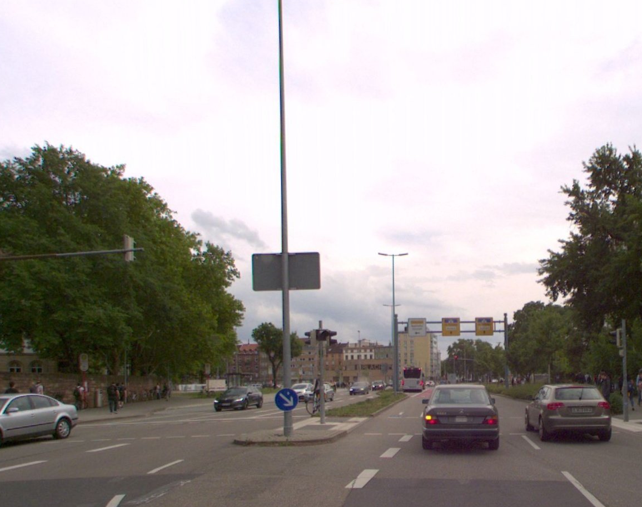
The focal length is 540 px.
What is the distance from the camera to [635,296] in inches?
1312

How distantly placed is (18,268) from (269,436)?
25625 millimetres

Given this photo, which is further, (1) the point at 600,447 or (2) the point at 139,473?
(1) the point at 600,447

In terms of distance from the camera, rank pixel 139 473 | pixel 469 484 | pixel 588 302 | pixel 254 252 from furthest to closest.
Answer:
pixel 588 302
pixel 254 252
pixel 139 473
pixel 469 484

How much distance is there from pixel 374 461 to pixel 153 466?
3807mm

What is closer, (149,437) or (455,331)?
(149,437)

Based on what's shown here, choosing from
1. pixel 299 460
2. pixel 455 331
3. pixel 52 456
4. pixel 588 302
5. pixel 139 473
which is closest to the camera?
pixel 139 473

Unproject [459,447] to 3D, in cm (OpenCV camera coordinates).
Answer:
(298, 410, 1098)

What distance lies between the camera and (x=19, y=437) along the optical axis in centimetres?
1619

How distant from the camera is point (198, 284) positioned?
50026 mm

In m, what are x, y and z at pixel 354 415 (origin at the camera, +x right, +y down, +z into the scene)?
(1.29, 6.11, 20.58)

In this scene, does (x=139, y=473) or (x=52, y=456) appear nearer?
(x=139, y=473)

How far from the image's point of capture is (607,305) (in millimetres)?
38013

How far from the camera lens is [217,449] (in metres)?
12.0

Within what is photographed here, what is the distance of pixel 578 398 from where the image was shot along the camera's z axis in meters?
11.2

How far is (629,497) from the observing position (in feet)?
18.4

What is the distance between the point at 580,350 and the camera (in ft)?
193

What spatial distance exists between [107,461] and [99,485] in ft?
8.92

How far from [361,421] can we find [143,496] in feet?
38.6

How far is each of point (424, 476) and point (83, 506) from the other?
4.42 m

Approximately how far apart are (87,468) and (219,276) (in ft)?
125

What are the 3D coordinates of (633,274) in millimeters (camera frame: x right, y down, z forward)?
(20555, 858, 32580)

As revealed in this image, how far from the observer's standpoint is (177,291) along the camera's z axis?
44.2 meters
